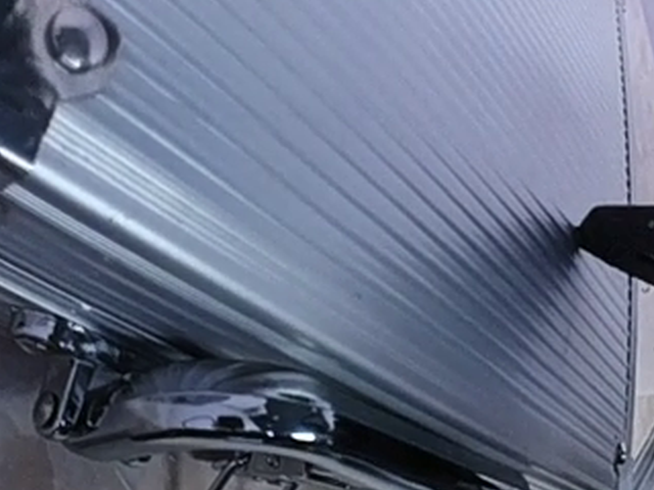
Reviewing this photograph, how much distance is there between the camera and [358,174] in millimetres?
99

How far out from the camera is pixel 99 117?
0.07 metres

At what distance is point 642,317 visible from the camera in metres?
0.47

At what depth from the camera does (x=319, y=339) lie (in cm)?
8.6

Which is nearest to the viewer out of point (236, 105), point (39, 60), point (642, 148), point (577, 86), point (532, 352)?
point (39, 60)

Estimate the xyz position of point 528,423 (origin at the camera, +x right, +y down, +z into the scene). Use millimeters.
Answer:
(39, 34, 132)

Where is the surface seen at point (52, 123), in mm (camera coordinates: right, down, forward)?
(-24, -11, 60)

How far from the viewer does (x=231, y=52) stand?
8.1cm

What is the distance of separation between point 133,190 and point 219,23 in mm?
25

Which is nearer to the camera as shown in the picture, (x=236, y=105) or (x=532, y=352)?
(x=236, y=105)

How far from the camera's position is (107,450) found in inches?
3.78

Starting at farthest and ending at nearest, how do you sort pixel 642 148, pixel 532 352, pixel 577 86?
pixel 642 148 > pixel 577 86 > pixel 532 352

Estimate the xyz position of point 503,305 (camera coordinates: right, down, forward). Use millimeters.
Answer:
(33, 11, 131)

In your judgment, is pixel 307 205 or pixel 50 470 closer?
pixel 307 205

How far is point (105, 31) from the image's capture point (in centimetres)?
6.6

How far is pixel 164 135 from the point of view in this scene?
0.07 meters

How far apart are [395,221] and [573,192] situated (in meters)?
0.09

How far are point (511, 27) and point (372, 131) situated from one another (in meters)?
0.07

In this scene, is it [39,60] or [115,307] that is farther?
[115,307]

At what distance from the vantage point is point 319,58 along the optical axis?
9.6 cm

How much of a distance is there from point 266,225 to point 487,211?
61 mm

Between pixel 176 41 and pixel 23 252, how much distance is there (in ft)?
0.09

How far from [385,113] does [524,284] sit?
5.3 cm
